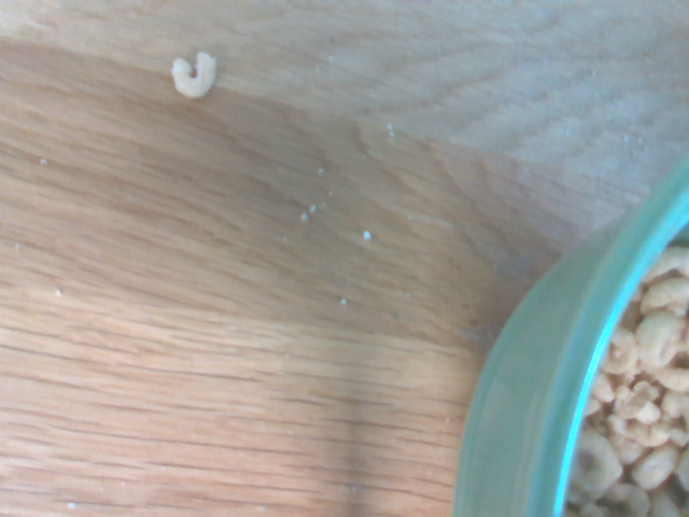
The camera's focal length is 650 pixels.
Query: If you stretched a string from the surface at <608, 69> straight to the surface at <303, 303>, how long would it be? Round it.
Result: 10 centimeters
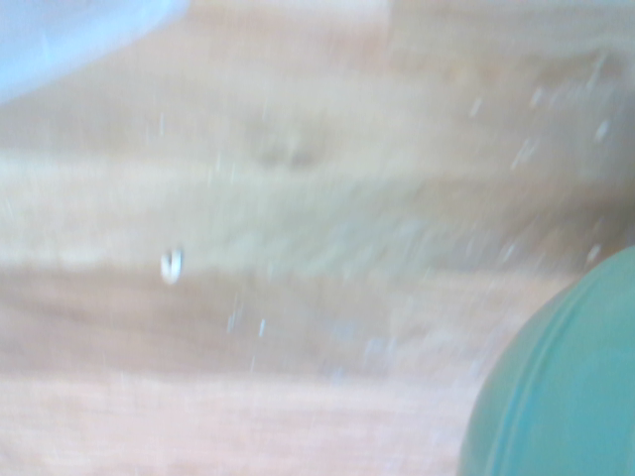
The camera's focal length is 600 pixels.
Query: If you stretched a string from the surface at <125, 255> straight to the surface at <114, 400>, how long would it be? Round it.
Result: 7 centimeters
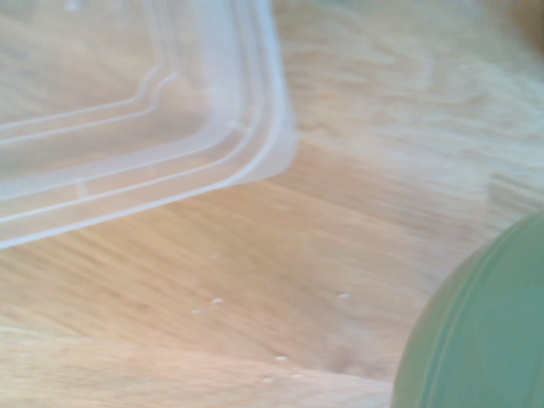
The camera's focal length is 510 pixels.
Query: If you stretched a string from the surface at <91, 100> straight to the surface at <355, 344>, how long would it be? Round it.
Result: 13 centimeters
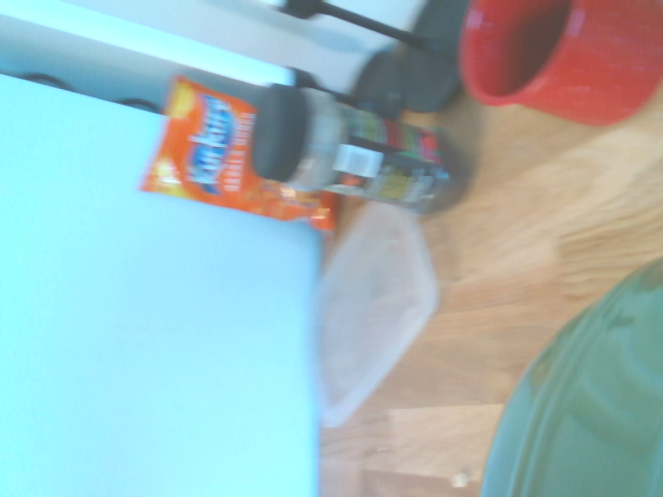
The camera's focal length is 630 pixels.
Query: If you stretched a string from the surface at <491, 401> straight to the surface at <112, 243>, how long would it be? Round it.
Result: 39 centimeters
